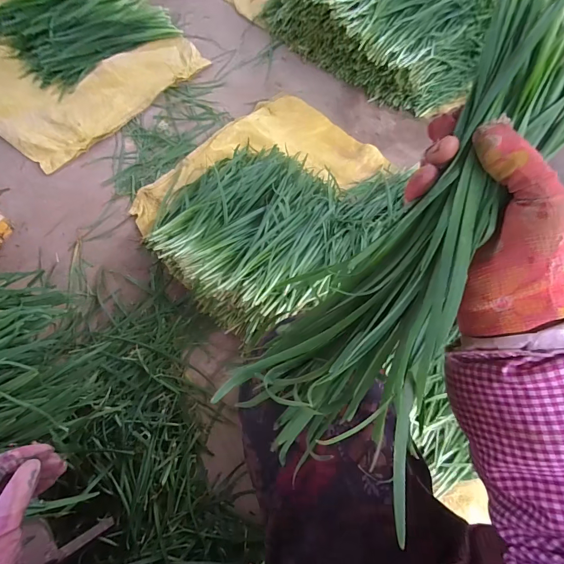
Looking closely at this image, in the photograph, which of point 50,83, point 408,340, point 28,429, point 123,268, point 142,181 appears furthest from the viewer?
point 50,83

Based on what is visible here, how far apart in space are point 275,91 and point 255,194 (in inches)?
17.31

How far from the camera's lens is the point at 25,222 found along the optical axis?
0.77 m

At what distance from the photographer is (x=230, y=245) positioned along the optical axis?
659mm

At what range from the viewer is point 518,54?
0.23 metres

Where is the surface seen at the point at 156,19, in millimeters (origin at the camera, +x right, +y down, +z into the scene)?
(-364, -752, 1030)

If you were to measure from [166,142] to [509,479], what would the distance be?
928 mm

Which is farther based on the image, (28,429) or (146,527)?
(146,527)

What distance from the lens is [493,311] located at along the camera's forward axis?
0.735 feet

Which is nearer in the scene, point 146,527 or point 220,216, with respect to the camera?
point 146,527

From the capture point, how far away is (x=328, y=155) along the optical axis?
89.3 cm

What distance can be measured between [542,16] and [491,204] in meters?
0.11

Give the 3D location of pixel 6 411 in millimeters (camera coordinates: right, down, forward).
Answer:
(-333, 156, 395)

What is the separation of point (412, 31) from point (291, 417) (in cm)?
103.5

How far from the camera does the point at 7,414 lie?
39.5cm

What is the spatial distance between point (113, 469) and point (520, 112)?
661mm

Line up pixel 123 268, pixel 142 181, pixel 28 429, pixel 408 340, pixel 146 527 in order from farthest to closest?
1. pixel 142 181
2. pixel 123 268
3. pixel 146 527
4. pixel 28 429
5. pixel 408 340

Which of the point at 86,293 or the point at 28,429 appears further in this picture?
the point at 86,293

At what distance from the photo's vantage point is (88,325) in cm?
67.9

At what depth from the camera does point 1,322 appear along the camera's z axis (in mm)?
422

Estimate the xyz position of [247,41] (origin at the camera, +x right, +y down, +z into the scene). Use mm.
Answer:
(-105, -714, 1072)

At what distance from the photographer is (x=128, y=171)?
843 mm

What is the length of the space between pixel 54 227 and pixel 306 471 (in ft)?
2.58
